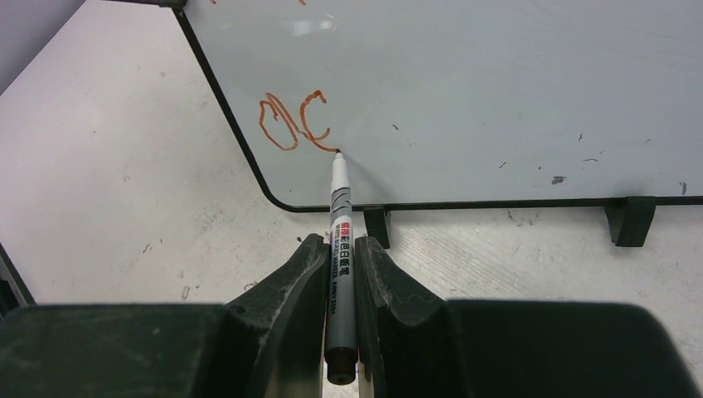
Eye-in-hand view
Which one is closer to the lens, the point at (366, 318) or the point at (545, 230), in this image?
point at (366, 318)
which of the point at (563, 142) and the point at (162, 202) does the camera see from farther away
point at (162, 202)
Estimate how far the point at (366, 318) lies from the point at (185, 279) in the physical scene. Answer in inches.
10.0
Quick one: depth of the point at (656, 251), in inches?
8.0
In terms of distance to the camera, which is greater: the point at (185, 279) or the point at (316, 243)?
point at (185, 279)
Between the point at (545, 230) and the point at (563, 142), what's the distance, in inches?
2.8
